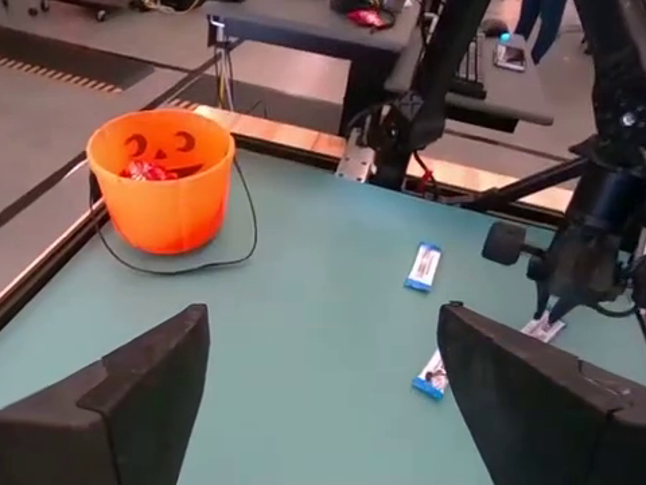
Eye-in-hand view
Query: Tell me the distance from the camera to the surface at column 551, row 454. (Unit: centimetres) Answer in a sentence.
Result: The camera is 7.1 centimetres from the surface at column 551, row 454.
Query: Please tell me the depth of the surface at column 456, row 257 as seen from the camera. (Unit: centimetres) Answer in a sentence.
Result: The camera is 64.8 centimetres from the surface at column 456, row 257.
Query: Distance of the surface at column 26, row 54 from camera < 620 centimetres? True or false?
Result: true
